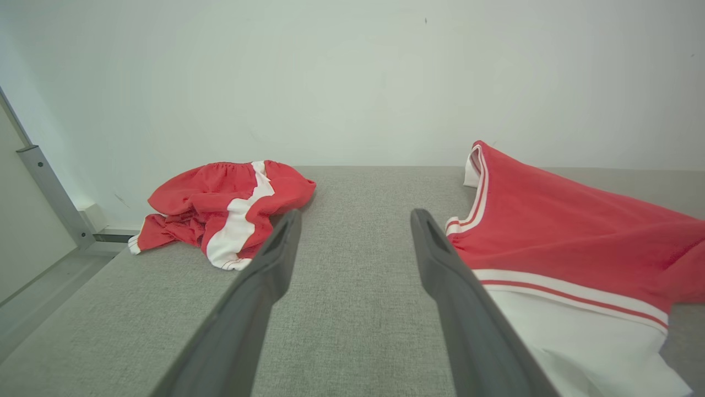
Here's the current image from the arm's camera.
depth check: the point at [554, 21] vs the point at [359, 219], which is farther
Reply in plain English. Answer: The point at [554, 21] is further away.
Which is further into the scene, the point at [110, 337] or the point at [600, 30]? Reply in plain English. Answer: I think the point at [600, 30].
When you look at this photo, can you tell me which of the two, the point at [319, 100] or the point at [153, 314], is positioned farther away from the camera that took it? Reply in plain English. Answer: The point at [319, 100] is further.
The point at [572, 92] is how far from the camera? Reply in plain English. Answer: Roughly 22.0 inches from the viewpoint.
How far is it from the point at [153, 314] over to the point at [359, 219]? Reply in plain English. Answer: About 9.0 inches, straight-line.
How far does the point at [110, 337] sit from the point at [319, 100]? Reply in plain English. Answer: Close to 21.7 inches.
